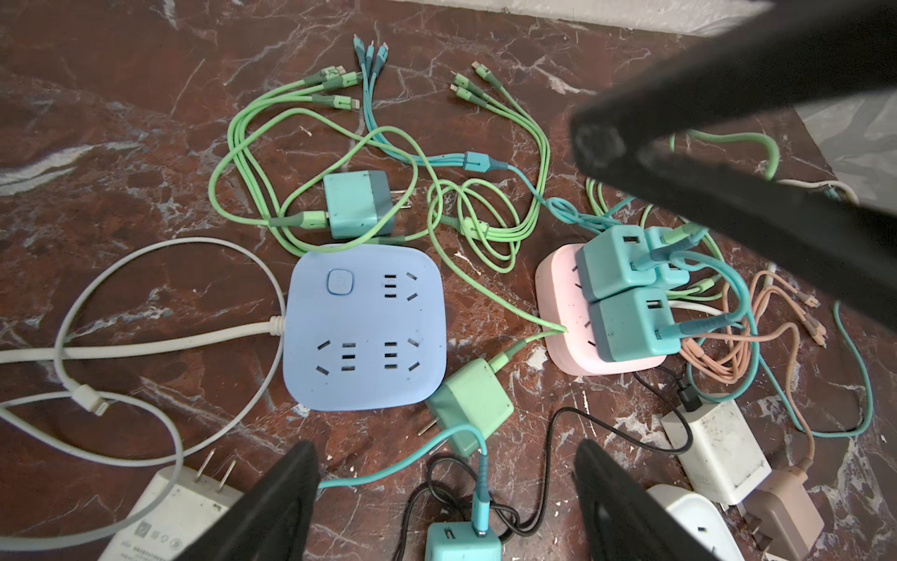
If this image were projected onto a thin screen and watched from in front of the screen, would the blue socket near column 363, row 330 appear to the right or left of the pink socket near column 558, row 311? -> Left.
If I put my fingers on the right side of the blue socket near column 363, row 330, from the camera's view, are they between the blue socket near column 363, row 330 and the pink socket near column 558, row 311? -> Yes.
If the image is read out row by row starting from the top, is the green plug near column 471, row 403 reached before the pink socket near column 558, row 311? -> No.
